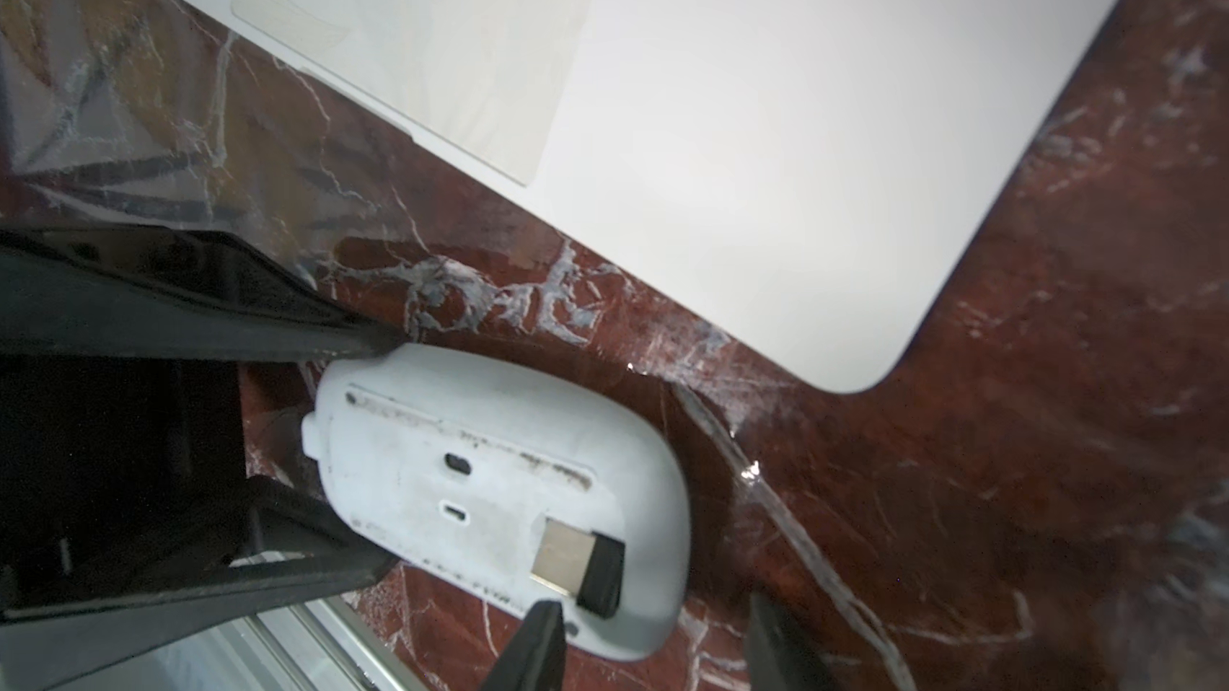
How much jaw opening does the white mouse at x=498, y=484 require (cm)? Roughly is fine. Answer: 5 centimetres
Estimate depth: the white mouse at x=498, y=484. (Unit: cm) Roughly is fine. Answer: 11 centimetres
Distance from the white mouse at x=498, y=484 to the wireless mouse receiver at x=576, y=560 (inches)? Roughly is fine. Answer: 1 inch
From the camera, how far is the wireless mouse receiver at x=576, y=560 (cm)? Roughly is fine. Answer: 10 centimetres
